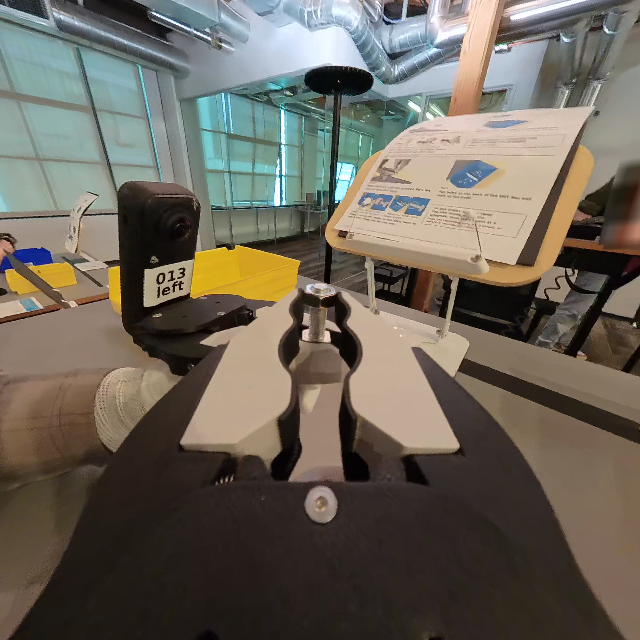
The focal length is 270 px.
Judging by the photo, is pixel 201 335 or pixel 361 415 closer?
pixel 361 415

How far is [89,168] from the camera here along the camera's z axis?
396.4 centimetres

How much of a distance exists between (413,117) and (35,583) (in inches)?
189.17

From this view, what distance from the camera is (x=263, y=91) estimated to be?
4.445 meters

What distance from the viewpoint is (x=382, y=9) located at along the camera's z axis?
2.659 metres

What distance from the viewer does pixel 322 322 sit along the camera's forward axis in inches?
5.84

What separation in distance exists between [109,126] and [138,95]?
68.2 centimetres

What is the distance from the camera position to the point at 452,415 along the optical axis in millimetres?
71

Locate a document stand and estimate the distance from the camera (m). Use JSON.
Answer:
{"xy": [450, 194], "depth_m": 0.416}

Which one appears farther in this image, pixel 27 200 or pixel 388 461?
pixel 27 200

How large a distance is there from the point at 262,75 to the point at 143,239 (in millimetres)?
4130

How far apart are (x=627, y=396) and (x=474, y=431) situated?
0.517 meters

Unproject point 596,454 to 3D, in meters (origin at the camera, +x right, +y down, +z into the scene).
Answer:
(0.305, 0.148, 0.296)

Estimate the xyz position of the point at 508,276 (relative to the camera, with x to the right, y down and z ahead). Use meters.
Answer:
(0.235, -0.055, 0.335)

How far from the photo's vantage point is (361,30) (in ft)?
7.862

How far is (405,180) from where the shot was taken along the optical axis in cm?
46.6

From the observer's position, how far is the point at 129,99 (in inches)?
159.33

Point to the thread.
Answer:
(317, 318)

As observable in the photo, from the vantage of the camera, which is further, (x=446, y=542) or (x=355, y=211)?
(x=355, y=211)
